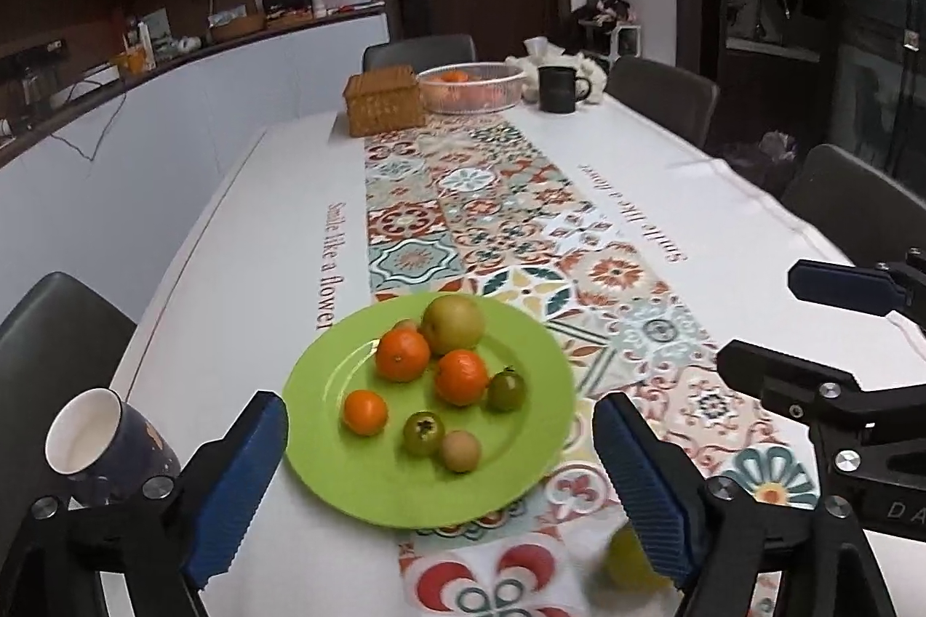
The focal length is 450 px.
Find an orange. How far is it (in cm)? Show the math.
Location: (463, 376)
Endpoints: (450, 403), (473, 351)
Size in pixels = √((473 − 450)² + (403 − 351)²) = 57 px
True size ≈ 4.0 cm
Distance = focal length × true size / size in pixels = 450 × 4.0 / 57 = 31.6 cm
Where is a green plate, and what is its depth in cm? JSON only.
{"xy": [366, 477], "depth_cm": 27.0}
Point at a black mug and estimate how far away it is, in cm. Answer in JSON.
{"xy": [556, 81], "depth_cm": 84.5}
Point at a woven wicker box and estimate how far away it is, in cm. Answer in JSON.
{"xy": [382, 100], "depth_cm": 83.9}
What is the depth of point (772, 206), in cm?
50.5
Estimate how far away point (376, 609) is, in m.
0.206
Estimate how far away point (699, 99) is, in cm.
70.6
